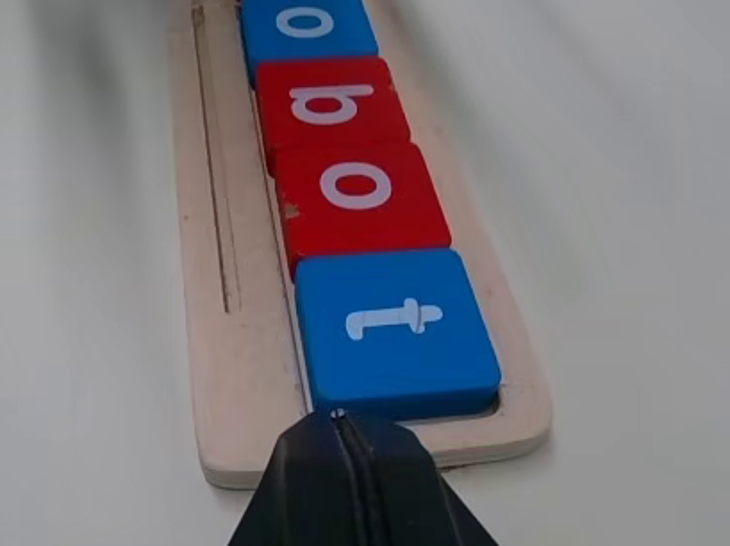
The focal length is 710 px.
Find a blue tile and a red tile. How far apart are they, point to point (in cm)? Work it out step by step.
Blue tile: pixel (393, 332), depth: about 12.5 cm
Red tile: pixel (354, 198), depth: about 14.4 cm
Difference across the image: about 2.9 cm
Depth difference = 14.4 - 12.5 = 1.9 cm
Distance = sqrt(difference across the image^2 + depth difference^2) = sqrt(2.9^2 + 1.9^2) = 3.5 cm
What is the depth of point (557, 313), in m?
0.148
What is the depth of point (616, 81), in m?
0.191
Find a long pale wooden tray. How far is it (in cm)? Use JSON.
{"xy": [247, 368], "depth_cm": 13.0}
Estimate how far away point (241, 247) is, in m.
0.146
